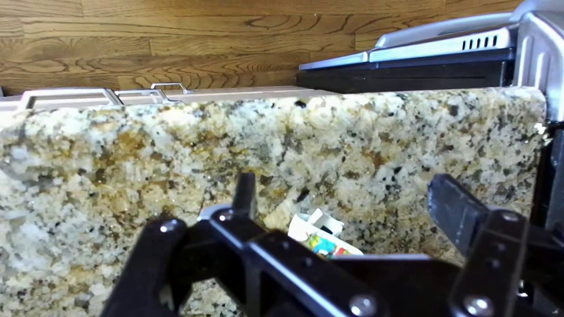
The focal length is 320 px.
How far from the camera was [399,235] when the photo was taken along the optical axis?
0.256 m

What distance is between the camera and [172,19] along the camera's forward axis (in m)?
1.060

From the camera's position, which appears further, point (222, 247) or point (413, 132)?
point (413, 132)

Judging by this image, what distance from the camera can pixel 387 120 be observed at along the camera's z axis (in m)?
0.232

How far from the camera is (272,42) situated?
1.135m

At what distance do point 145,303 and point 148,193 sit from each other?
14.5 centimetres

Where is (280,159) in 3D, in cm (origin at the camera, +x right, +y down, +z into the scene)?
(-0.3, 0.0, 22.3)

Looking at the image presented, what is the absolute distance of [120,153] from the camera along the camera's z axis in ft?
0.665

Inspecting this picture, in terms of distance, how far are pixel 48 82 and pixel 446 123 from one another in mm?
1206

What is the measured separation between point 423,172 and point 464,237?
12.4 cm

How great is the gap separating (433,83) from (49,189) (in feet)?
1.284

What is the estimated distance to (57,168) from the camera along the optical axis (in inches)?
7.78

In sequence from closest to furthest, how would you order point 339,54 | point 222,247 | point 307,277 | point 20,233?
point 307,277 < point 222,247 < point 20,233 < point 339,54

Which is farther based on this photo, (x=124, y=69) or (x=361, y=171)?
(x=124, y=69)

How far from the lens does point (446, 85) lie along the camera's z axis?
366mm

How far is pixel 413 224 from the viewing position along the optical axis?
10.11 inches

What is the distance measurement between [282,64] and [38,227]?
3.410ft

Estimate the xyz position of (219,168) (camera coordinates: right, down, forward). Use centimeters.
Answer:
(-4.3, 0.6, 21.6)

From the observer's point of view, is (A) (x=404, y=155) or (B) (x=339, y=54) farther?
(B) (x=339, y=54)

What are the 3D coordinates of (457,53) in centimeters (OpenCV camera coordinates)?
(19.3, -11.7, 35.9)

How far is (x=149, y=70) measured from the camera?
42.61 inches

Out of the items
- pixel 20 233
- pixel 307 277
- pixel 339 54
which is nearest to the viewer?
pixel 307 277

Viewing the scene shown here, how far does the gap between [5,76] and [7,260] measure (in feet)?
3.670
